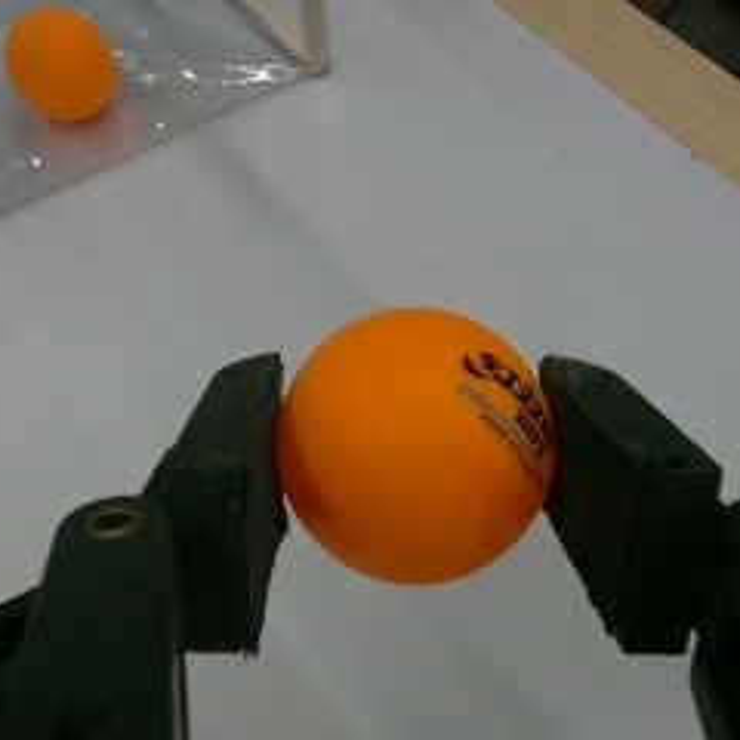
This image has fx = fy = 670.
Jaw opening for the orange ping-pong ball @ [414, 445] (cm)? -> 3.3 cm.
